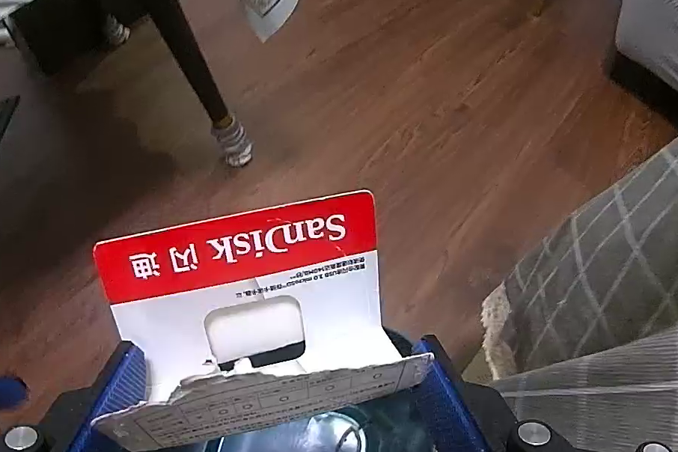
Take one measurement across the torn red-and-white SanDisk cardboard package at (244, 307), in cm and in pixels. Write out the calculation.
True size ≈ 5.3 cm
Endpoints: (226, 216), (269, 425)
Size in the image = √((269 − 226)² + (425 − 216)²) = 213 px
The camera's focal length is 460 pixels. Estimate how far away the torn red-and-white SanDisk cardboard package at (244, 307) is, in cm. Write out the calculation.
Depth = focal length × true size / size in the image = 460 × 5.3 / 213 = 11.4 cm
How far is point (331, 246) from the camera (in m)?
0.122
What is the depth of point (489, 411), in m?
0.082
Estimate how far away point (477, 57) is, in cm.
91.1
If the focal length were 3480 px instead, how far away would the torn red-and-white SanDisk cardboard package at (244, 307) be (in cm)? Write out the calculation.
Depth = focal length × true size / size in the image = 3480 × 5.3 / 213 = 86.6 cm
